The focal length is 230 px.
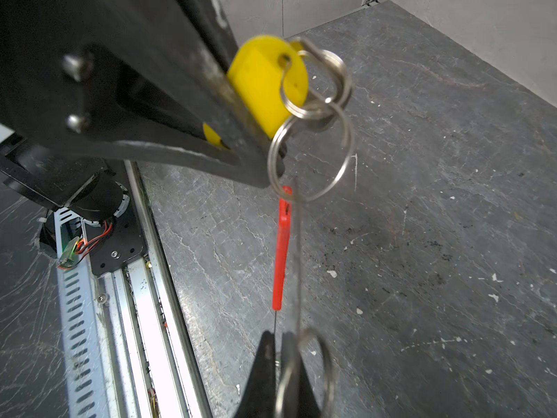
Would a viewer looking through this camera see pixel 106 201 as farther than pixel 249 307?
Yes

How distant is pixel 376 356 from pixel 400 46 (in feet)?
1.918

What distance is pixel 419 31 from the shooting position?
0.544 metres

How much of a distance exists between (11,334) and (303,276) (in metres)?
0.369

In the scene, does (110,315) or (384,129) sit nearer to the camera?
(110,315)

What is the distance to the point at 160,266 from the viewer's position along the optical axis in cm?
32.7

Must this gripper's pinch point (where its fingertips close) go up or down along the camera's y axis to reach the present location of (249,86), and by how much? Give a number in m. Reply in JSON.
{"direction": "up", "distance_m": 0.084}

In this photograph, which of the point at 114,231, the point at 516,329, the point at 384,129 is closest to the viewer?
the point at 516,329

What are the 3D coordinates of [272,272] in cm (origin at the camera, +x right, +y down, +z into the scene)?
(-0.9, 7.9, 31.4)

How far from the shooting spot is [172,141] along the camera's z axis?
0.081 m

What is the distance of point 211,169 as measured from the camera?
87mm

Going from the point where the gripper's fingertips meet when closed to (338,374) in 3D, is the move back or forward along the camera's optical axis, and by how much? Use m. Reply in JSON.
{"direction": "forward", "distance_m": 0.167}

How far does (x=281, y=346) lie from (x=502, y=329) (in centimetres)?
33.7

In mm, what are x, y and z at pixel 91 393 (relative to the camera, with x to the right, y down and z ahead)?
(-208, 193, 263)

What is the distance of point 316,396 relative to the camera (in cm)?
25.3

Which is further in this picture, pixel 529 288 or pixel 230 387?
pixel 529 288

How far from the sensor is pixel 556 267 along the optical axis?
0.301m

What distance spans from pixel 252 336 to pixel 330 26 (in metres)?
0.655

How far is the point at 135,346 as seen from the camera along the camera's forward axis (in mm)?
283

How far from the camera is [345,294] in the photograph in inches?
11.73

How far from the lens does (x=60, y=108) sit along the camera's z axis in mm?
64

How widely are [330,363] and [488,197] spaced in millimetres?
323

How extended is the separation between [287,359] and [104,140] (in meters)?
0.088

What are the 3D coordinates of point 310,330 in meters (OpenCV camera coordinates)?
(0.039, 0.137, 0.282)

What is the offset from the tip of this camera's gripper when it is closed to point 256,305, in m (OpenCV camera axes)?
(-0.028, 0.064, 0.202)

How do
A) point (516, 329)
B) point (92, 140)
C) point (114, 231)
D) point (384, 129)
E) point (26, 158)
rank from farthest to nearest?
point (384, 129) → point (114, 231) → point (516, 329) → point (26, 158) → point (92, 140)

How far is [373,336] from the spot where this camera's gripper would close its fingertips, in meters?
0.232
